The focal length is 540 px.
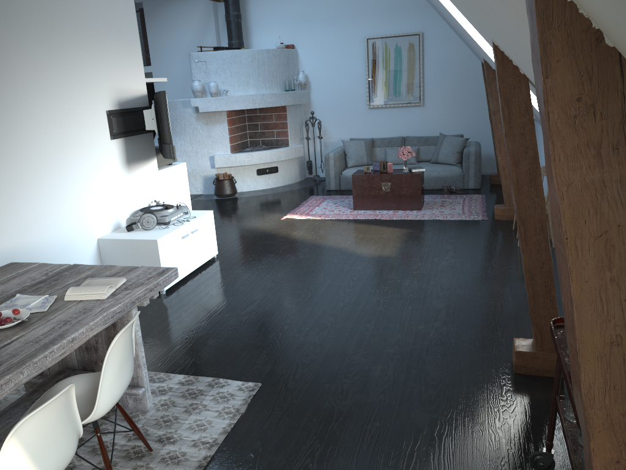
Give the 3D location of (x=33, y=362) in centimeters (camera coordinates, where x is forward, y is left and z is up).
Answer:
(201, 104, -47)

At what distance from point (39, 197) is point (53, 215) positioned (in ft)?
0.63

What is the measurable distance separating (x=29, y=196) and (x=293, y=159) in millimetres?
6050

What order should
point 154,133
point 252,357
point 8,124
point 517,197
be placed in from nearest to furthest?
point 517,197
point 252,357
point 8,124
point 154,133

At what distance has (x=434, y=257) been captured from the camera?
528 centimetres

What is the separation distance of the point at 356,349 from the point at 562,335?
1.68m

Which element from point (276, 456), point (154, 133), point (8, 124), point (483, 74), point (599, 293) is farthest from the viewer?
point (154, 133)

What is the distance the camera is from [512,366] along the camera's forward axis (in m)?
3.24

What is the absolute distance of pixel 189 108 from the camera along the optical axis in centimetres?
905

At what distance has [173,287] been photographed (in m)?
4.93

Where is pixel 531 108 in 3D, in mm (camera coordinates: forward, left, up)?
(2760, -1113, 646)

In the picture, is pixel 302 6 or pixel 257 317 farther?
pixel 302 6

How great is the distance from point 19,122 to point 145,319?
1.73 meters

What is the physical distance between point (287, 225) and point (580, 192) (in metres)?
6.04

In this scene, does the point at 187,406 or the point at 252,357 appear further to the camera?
the point at 252,357

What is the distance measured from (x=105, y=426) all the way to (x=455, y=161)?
680 centimetres

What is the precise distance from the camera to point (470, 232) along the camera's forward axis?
6.03 m

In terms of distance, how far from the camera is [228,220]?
7315mm

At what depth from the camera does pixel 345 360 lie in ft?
11.3

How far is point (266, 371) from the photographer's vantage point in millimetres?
3379

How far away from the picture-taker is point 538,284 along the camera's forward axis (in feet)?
9.84

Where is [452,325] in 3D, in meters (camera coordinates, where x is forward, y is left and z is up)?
(3.83, -0.99, -0.64)
